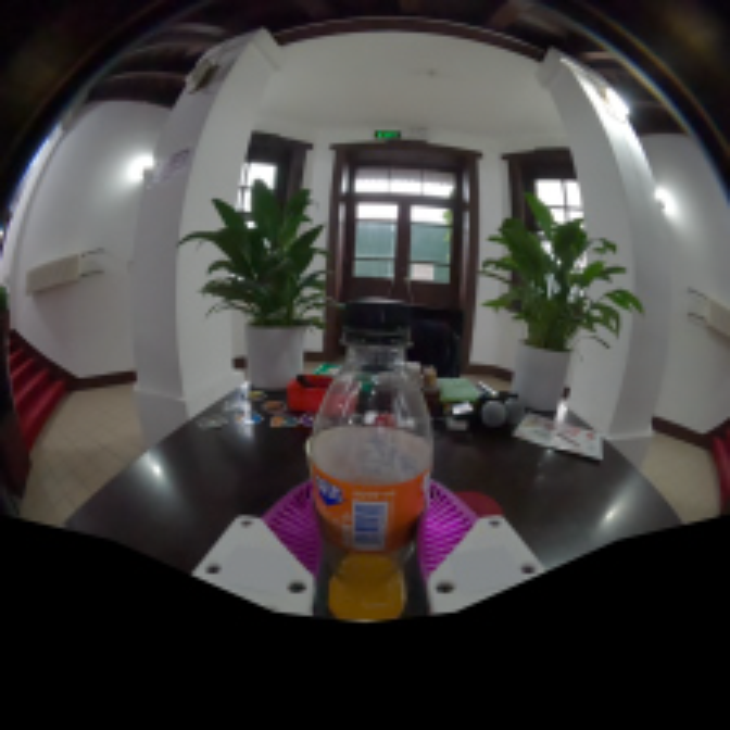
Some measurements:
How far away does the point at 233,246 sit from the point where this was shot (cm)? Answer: 51.6 cm
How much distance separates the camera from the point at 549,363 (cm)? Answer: 58.5 cm
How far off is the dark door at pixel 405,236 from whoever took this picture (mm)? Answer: 3479 mm
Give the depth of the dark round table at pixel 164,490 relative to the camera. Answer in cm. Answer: 28.0 cm
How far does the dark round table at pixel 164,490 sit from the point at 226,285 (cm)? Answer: 45.3 cm
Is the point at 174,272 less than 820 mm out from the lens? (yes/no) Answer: no
